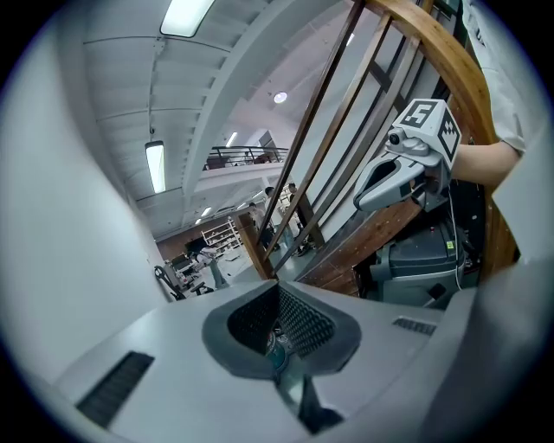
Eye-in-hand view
Seen from the camera, of the surface at (170, 276) and the surface at (209, 119) the further one is the surface at (170, 276).
The distance between the camera and the surface at (198, 108) comes out to 3.5 feet.
From the lens, the surface at (203, 132) is about 4.1 feet away.
The surface at (232, 240) is at a depth of 20.2 feet.
The distance between the camera and the surface at (262, 176) comes out to 14.2 feet.
Measured point to point, the surface at (209, 119) and the surface at (170, 210) are 12.6 feet apart.
